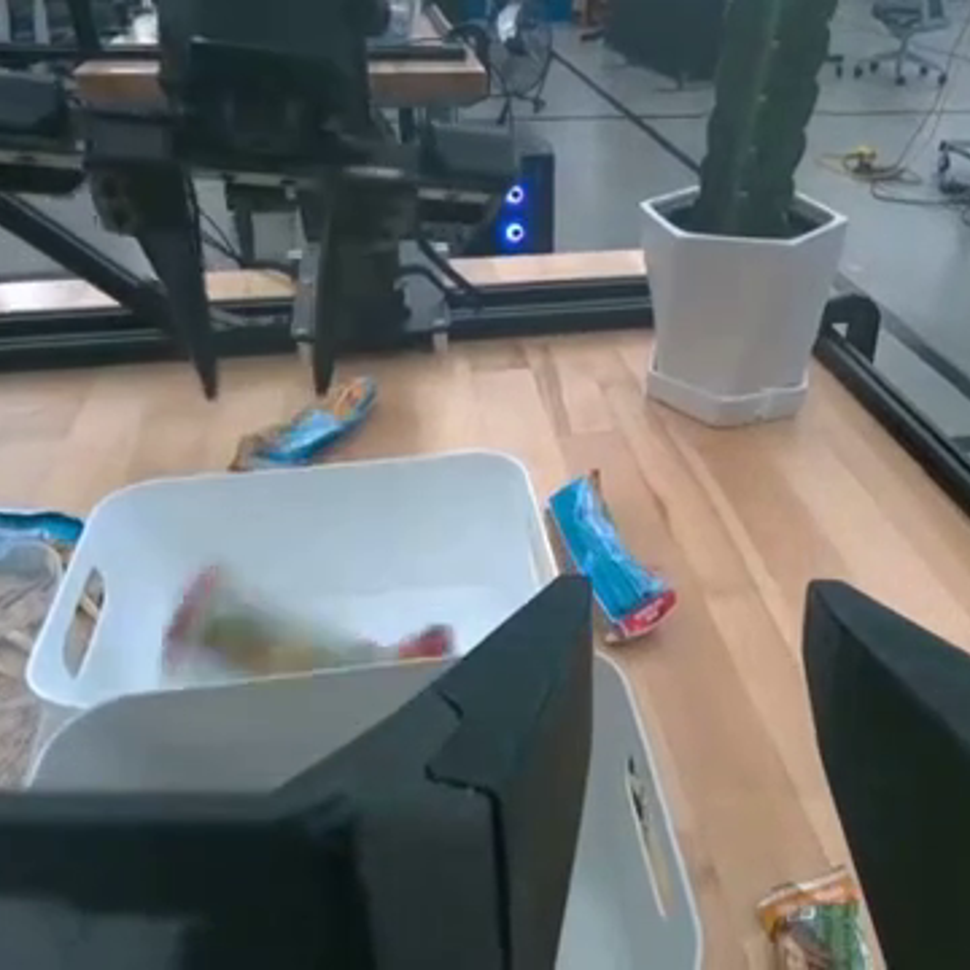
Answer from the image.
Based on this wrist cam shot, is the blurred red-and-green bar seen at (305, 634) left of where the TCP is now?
Yes
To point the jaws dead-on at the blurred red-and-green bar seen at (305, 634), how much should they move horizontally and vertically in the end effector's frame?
Left 0.168 meters, down 0.174 meters
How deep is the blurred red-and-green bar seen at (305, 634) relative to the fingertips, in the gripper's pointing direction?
0.292 meters
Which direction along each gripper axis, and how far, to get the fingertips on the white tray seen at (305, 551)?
Left 0.169 meters, down 0.135 meters, forward 0.309 meters
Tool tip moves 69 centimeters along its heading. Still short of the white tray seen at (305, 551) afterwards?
No
